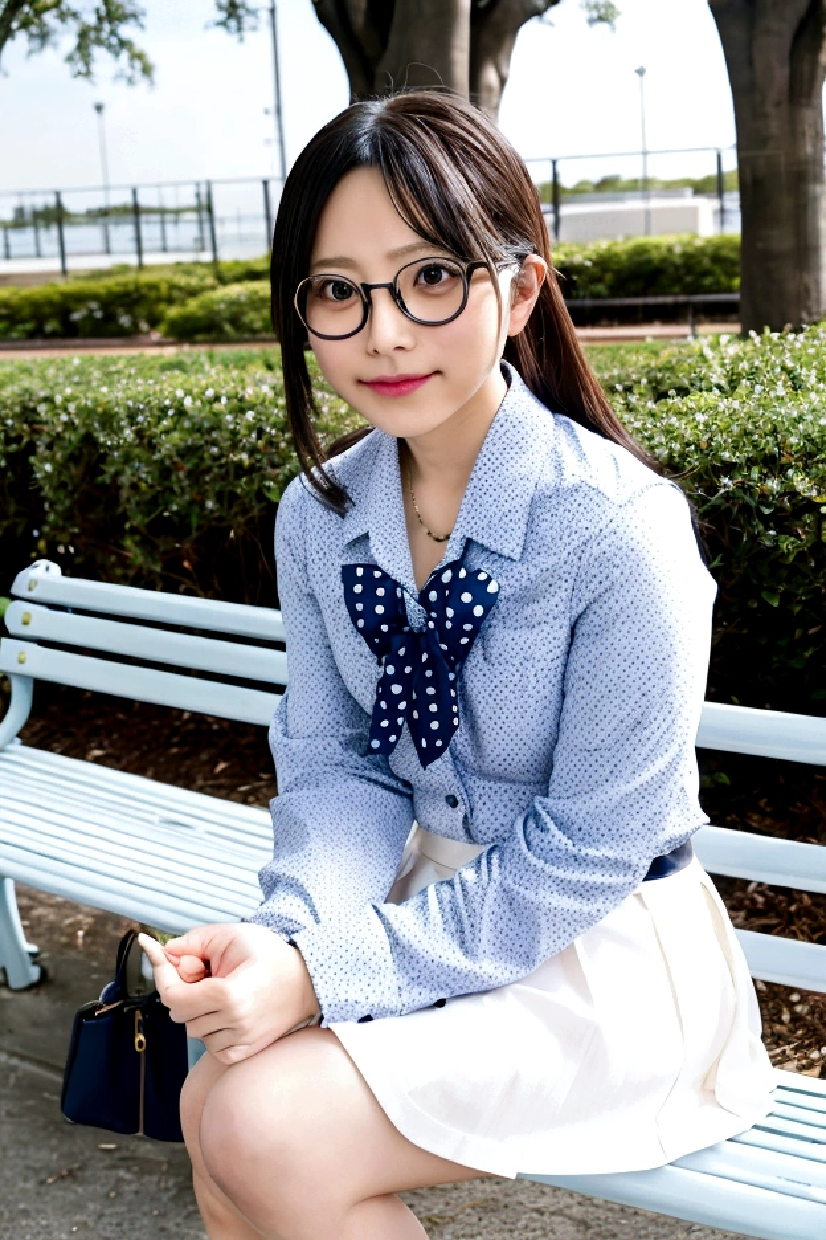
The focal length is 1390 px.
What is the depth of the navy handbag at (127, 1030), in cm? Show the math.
Opposite edges: (131, 929), (103, 1129)
Physical size ≈ 32.1 cm
Size in the image = sqrt((131 - 103)^2 + (1129 - 929)^2) = 202 px
Distance = focal length * physical size / size in the image = 1390 * 32.1 / 202 = 220.9 cm
